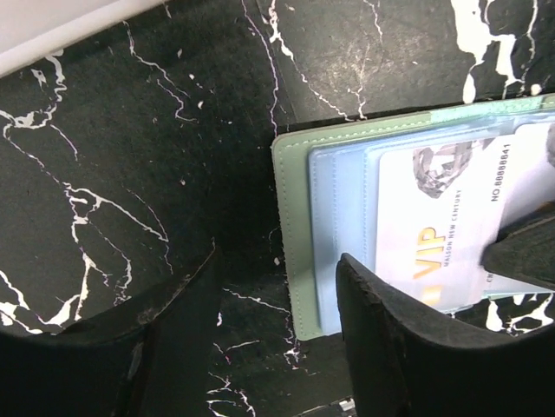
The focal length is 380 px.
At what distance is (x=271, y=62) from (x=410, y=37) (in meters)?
0.047

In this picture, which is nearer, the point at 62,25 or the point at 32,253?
the point at 62,25

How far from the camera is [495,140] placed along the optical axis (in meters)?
0.141

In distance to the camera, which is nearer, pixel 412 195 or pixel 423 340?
pixel 423 340

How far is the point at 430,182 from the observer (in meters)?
0.146

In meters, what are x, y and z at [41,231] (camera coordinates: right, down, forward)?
(-0.089, 0.009, 0.141)

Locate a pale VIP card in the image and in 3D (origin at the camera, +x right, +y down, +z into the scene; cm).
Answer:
[433,217], at (6.4, 0.4, 15.4)

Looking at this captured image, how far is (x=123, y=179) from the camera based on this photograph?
0.135 m

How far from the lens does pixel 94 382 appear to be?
5.2cm

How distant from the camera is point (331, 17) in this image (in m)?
0.117

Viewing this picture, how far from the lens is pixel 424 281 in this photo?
170 mm

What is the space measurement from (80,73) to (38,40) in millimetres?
36

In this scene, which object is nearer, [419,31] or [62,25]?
[62,25]

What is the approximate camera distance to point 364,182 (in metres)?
0.144

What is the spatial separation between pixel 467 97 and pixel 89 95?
13.1cm

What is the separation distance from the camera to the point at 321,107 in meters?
0.131

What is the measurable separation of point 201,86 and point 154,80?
0.048 feet

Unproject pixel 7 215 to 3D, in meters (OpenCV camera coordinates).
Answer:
(-0.098, 0.002, 0.136)
